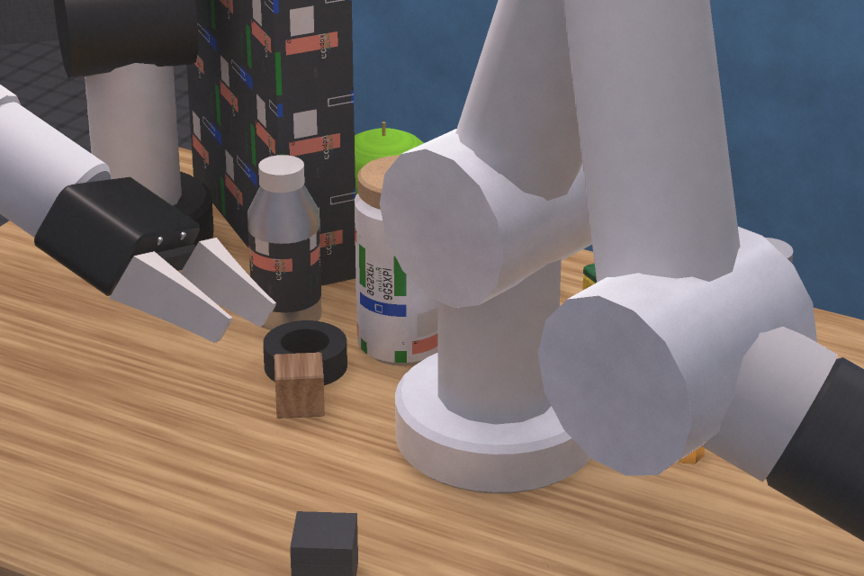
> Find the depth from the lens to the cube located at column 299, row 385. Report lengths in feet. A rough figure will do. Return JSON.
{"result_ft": 4}
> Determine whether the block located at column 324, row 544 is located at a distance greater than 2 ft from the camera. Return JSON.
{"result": true}
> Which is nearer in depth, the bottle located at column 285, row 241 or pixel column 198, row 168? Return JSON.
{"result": "bottle located at column 285, row 241"}
